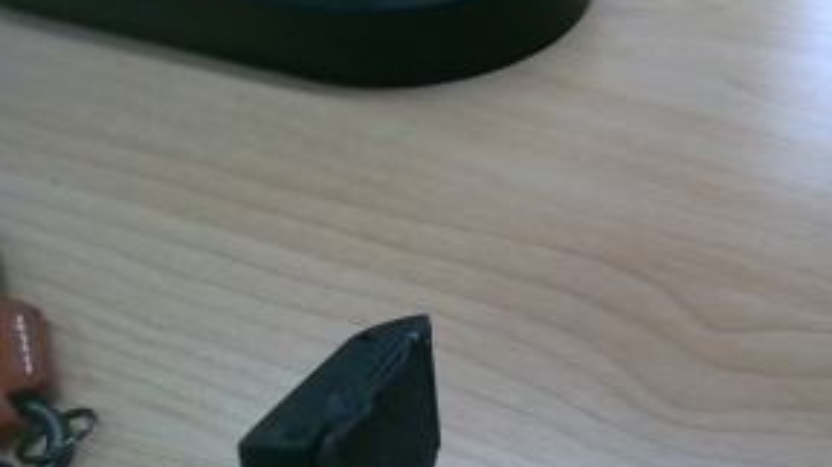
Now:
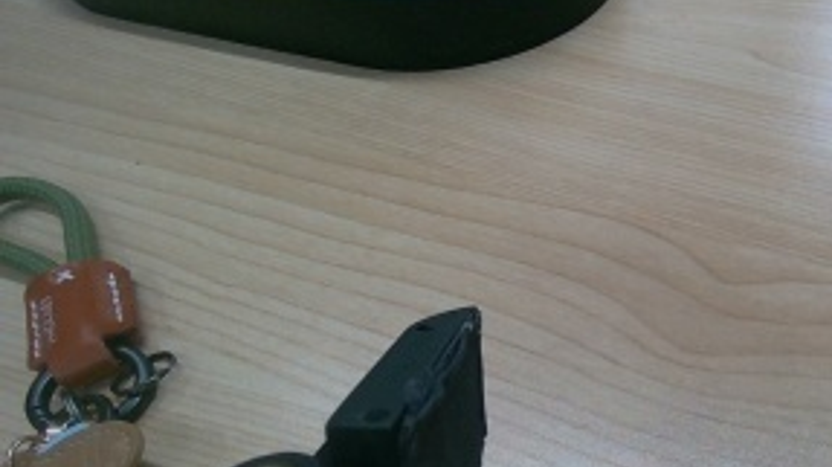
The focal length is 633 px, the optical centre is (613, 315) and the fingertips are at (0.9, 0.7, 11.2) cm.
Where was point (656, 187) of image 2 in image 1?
[639, 224]
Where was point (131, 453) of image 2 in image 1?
out of view
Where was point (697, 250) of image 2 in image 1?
[684, 294]
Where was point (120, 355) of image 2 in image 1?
[29, 412]
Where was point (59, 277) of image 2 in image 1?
out of view
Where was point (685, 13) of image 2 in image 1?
[661, 37]
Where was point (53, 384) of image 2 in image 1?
out of view
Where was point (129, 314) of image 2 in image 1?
[40, 364]
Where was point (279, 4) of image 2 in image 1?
[226, 12]
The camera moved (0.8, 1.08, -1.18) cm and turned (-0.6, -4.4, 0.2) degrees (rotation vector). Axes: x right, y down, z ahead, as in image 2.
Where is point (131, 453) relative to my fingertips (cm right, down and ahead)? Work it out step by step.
In image 1: out of view, so can't triangulate
Estimated depth ≈ 13.9 cm
Right of the camera = (x - centre x) · depth / focal length = (131 - 613) · 13.9 / 633 = -10.6 cm
Down from the camera = (y - centre y) · depth / focal length = (453 - 315) · 13.9 / 633 = 3.0 cm
Offset = (right, down, depth) - fingertips = (-10.6, 3.0, 13.9) - (0.9, 0.7, 11.2) = (-11.5, 2.3, 2.7) cm
Would the fingertips close on that exact spot? no
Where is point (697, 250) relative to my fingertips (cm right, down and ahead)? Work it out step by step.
In image 1: (684, 294)
Lens distortion: small
With the camera's turn undone = (684, 294) rotated by (0.6, 4.4, -0.2) degrees = (734, 287)
Shift in x = 734 - 697 = 37 px
Pixels from centre = 734 - 613 = 121 px
Depth = (focal length · move right - pixels from centre · move ahead) / shift = (633 · 0.8 - 121 · (-1.18)) / 37 = (506.4 - (-142.78)) / 37 = 649.18 / 37 = 17.5 cm
Right of the camera = (x - centre x) · depth / focal length = (697 - 613) · 17.5 / 633 = 2.3 cm
Down from the camera = (y - centre y) · depth / focal length = (250 - 315) · 17.5 / 633 = -1.8 cm
Offset = (right, down, depth) - fingertips = (2.3, -1.8, 17.5) - (0.9, 0.7, 11.2) = (1.4, -2.5, 6.3) cm
Would the fingertips close on that exact spot? no
